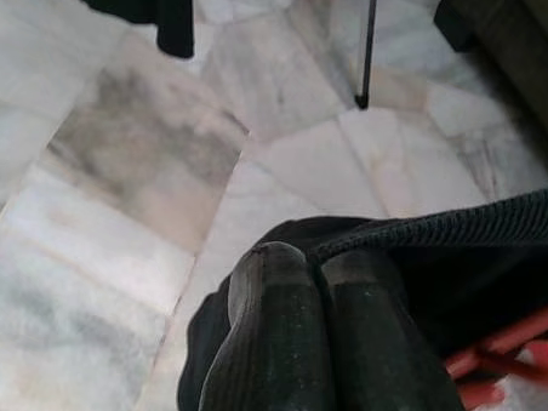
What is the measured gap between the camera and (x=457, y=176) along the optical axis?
106.6 cm

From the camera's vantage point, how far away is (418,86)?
1185 mm

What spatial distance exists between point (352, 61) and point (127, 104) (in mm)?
533

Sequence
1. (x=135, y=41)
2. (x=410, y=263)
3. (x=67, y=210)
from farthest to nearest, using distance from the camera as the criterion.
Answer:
(x=135, y=41) → (x=67, y=210) → (x=410, y=263)

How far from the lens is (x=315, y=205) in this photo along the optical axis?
3.045ft

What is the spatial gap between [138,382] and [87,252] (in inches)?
8.66

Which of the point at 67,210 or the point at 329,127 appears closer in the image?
the point at 67,210

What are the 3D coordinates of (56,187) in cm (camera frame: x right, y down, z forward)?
(-36.1, -3.0, 81.5)

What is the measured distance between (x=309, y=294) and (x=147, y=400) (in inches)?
27.30

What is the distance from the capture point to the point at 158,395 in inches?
27.13

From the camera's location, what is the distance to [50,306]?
2.342ft

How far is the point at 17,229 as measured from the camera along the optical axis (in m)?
0.762

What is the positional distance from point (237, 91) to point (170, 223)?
0.339m

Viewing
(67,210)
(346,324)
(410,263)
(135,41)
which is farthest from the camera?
(135,41)

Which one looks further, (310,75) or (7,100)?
(310,75)

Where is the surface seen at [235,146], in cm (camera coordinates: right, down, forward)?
(-7.3, -11.3, 95.0)

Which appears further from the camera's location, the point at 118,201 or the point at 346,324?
the point at 118,201

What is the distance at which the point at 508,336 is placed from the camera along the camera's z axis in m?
0.133

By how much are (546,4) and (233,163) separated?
2.352 ft

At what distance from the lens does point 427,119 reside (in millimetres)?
1133

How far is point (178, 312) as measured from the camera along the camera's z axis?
0.760 m

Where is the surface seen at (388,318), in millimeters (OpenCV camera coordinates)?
(15, 15, 65)

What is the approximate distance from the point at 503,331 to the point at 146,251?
71.7cm
